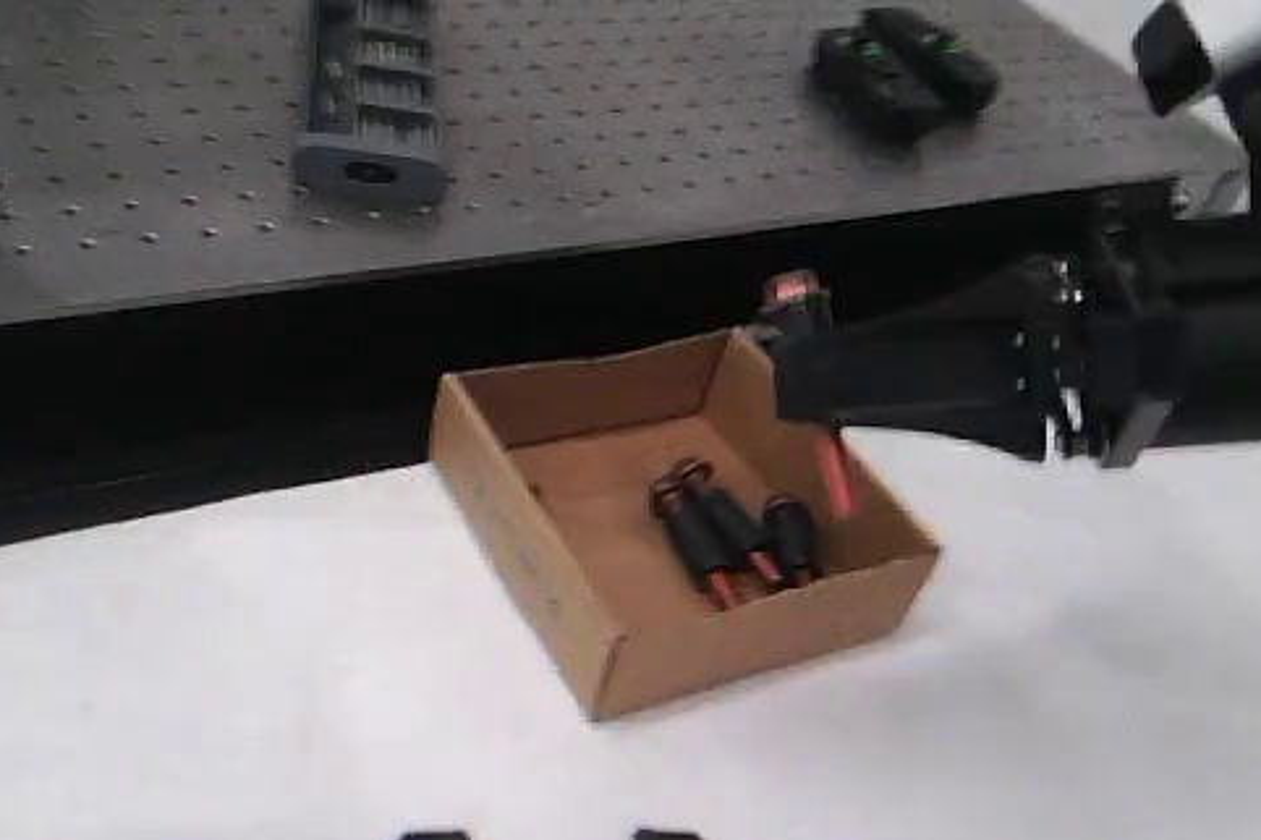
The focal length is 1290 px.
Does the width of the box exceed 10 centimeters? yep
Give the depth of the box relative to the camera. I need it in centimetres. 44.2 centimeters
